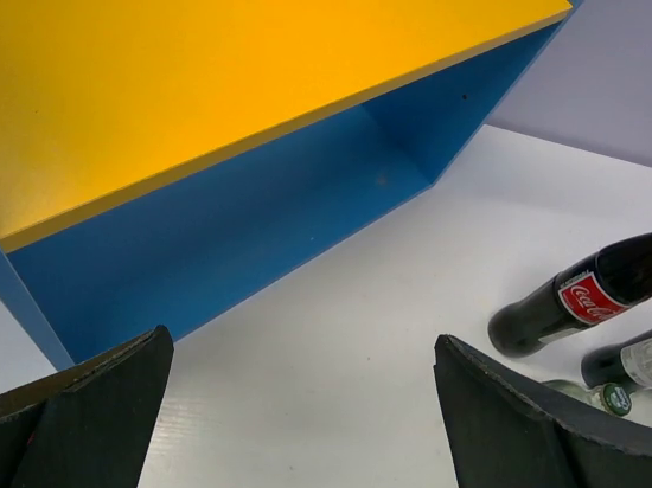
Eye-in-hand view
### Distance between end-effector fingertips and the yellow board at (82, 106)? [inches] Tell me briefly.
roughly 6.6 inches

